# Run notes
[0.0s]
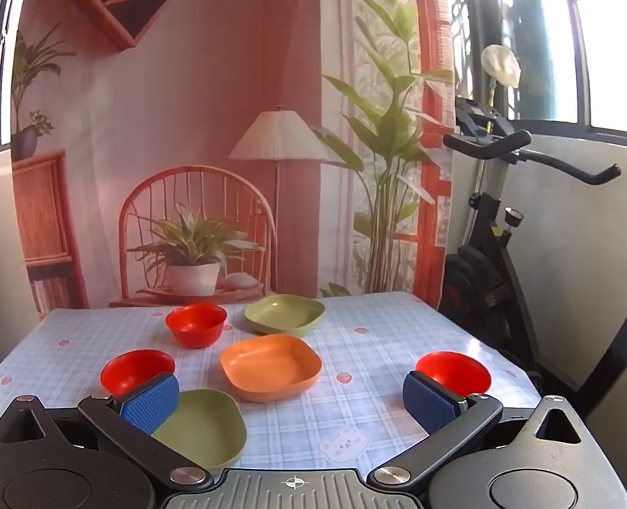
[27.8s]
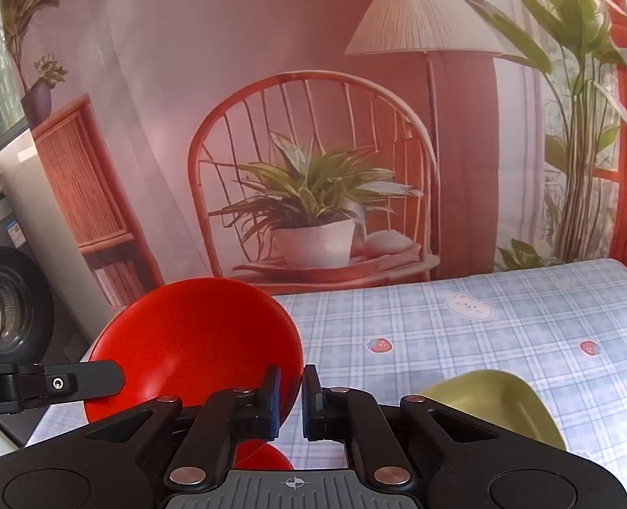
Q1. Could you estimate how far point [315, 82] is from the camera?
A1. 47.9cm

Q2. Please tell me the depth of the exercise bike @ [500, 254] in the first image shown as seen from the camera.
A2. 90.6cm

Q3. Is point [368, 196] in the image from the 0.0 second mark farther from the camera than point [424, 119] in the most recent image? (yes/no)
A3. yes

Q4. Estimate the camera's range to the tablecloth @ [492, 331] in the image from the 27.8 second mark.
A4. 38.9cm

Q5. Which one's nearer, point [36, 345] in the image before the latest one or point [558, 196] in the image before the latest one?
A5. point [36, 345] in the image before the latest one

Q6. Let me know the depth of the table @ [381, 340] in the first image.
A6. 65.3cm

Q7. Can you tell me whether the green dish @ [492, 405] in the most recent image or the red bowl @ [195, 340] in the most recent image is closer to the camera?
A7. the red bowl

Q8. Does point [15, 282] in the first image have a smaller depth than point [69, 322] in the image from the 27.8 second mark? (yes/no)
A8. yes

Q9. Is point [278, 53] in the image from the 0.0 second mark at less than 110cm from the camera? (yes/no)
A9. yes

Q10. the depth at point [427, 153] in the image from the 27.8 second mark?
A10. 52.2cm

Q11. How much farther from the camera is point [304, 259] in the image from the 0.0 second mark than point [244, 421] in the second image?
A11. 86.8cm

